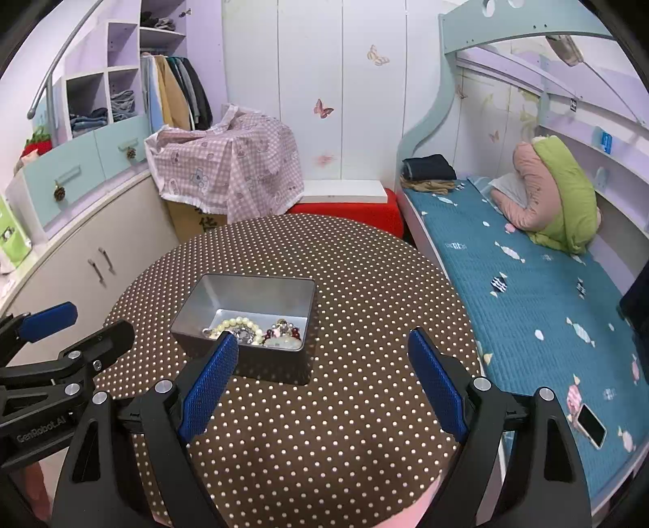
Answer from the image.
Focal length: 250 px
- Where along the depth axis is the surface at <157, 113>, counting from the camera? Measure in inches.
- 34.7 in
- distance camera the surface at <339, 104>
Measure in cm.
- 134.8 cm
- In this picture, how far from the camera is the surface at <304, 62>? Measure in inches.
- 46.0 in
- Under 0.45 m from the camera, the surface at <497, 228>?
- no
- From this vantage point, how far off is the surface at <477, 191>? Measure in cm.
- 141.3 cm
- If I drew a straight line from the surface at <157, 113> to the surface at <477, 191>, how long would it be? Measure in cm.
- 198.3 cm
